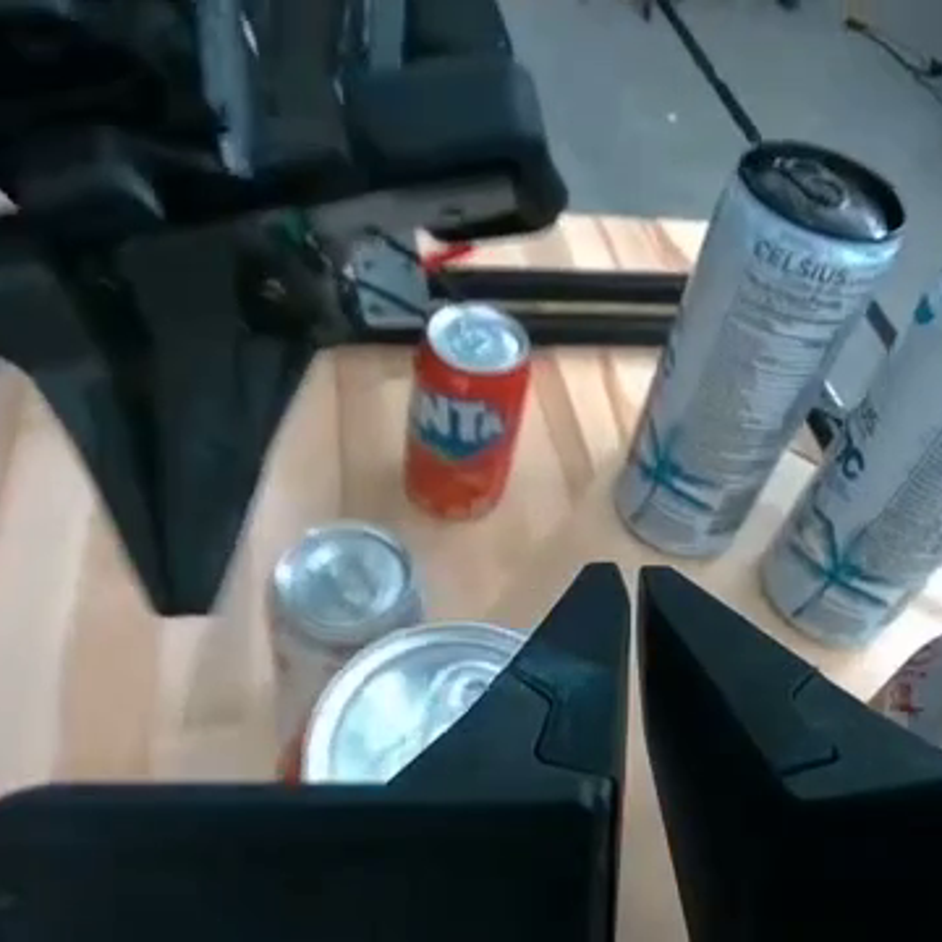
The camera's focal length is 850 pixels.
The length of the red can at <472, 357> is what?
=> around 126 mm
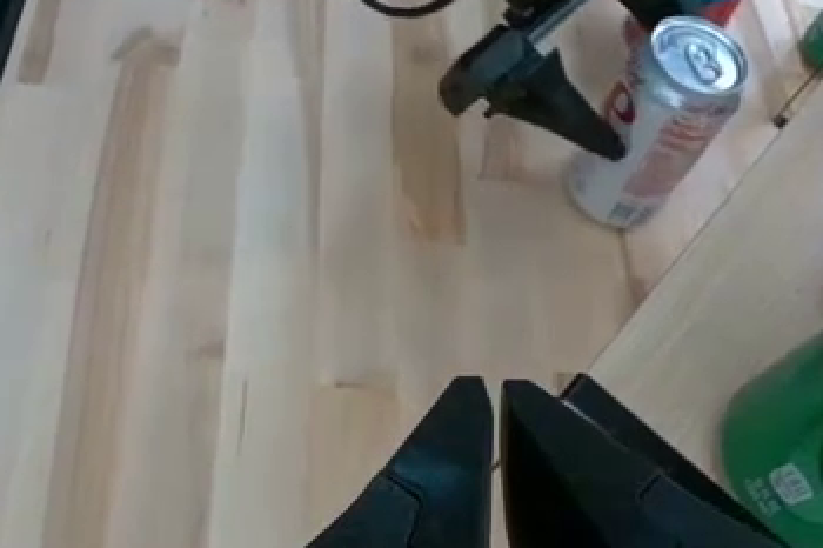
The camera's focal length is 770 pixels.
The length of the silver Diet Coke can at <673, 97> is what?
=> around 123 mm
